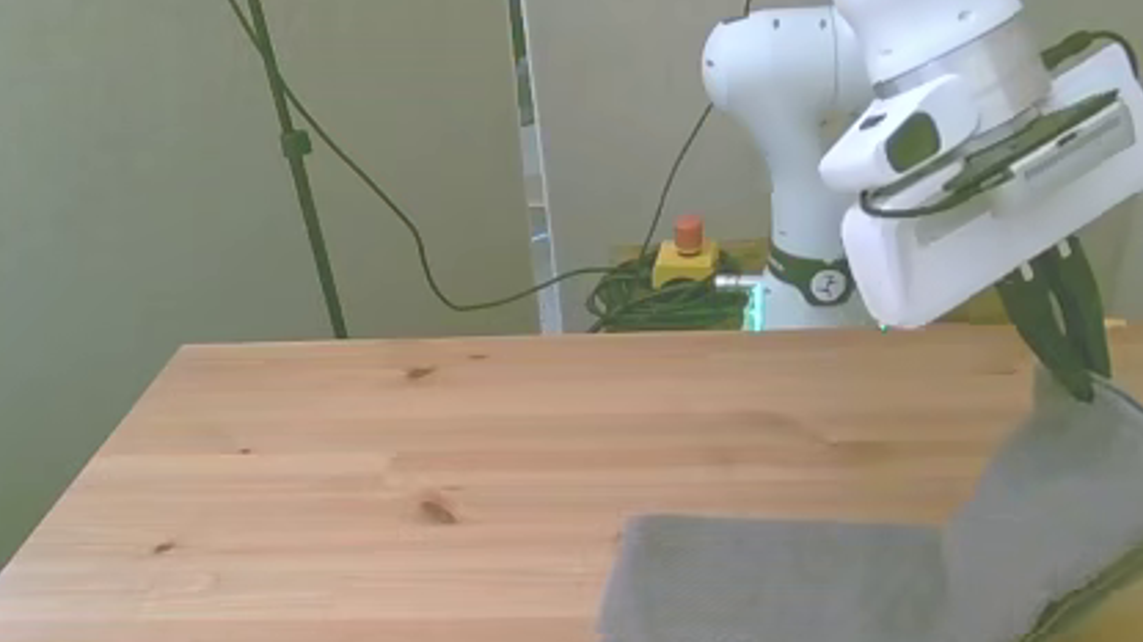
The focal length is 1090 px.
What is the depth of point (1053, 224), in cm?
60.6
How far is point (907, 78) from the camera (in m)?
0.567
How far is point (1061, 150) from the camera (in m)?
0.605
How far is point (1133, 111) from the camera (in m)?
0.611
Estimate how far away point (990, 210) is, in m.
0.594
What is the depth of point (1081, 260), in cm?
62.3
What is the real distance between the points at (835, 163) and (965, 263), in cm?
8.9
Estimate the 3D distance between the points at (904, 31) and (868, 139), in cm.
5.6
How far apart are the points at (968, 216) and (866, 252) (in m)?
0.061
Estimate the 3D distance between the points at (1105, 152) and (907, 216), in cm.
12.8
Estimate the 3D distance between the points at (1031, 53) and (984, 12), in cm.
3.6
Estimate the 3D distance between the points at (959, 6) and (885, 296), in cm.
14.9
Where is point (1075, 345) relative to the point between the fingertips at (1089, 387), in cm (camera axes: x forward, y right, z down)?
-2.0, -1.6, -2.3
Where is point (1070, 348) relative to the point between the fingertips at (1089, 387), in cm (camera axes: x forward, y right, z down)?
-2.0, -1.9, -2.2
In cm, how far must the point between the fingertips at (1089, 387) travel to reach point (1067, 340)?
4.0
